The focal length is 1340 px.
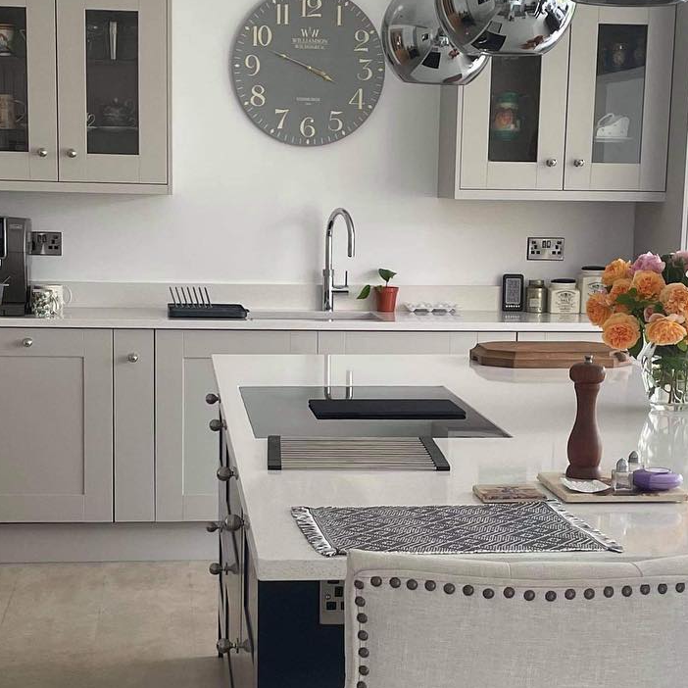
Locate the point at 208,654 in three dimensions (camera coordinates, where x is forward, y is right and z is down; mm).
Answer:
(4088, -421, 963)

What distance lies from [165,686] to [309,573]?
211 cm

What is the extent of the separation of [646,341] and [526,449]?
17.2 inches

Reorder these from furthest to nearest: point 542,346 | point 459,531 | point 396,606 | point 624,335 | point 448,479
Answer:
point 542,346, point 624,335, point 448,479, point 459,531, point 396,606

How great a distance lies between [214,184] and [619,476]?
11.3ft

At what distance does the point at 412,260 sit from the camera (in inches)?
224

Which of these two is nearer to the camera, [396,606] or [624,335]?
[396,606]

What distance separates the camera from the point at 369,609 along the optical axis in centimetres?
132

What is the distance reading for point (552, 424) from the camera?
302cm

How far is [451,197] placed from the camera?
18.0 ft

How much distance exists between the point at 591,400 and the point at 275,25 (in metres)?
3.49

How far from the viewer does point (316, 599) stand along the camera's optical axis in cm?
201

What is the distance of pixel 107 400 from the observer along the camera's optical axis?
16.5 feet

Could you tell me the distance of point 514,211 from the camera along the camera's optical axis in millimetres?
5726

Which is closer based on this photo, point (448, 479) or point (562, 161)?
point (448, 479)

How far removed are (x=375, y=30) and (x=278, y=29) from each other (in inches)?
15.7

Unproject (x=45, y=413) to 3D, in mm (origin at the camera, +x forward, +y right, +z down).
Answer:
(4993, -1127, 260)

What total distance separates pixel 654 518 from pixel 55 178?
3459 mm

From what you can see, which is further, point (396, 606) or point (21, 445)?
point (21, 445)

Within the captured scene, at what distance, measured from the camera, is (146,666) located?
156 inches

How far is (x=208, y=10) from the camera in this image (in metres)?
5.47

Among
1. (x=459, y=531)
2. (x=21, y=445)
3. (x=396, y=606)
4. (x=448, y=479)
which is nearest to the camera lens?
(x=396, y=606)

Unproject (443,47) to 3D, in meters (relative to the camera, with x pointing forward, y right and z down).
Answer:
(3.20, 0.23, -0.69)
